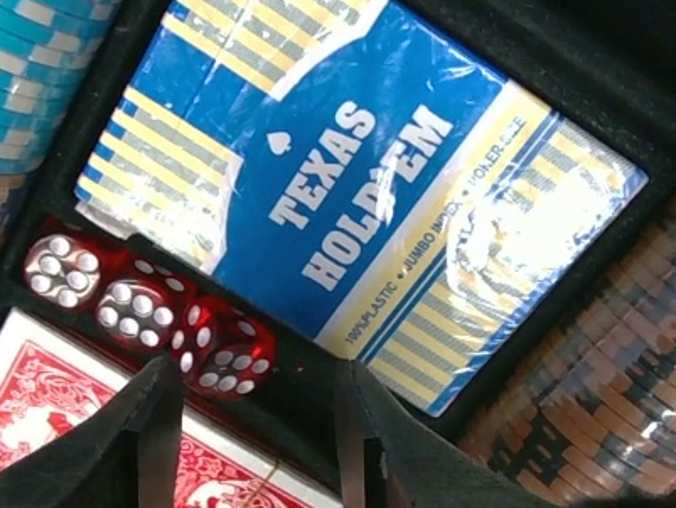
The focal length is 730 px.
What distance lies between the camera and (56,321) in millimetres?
161

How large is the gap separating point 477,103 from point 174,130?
0.056 metres

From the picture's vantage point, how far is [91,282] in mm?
153

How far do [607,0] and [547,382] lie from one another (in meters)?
0.071

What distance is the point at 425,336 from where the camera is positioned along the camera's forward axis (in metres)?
0.152

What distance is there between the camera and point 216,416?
169 millimetres

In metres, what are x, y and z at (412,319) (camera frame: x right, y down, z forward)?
(0.015, 0.014, 0.151)

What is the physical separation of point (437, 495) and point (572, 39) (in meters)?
0.074

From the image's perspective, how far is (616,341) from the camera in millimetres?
138

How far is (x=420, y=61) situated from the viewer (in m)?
0.132

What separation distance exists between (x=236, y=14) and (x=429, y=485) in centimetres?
8.8

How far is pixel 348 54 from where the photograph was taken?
132 mm

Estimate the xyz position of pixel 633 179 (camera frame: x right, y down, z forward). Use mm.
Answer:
(54, -13, 139)

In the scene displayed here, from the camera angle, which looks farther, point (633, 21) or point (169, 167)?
point (169, 167)

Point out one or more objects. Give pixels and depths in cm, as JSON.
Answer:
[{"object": "blue deck", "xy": [361, 152], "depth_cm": 13.9}]

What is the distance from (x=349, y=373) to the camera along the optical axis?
132 millimetres

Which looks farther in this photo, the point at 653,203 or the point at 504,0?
the point at 653,203

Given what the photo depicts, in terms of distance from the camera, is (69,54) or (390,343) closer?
(69,54)
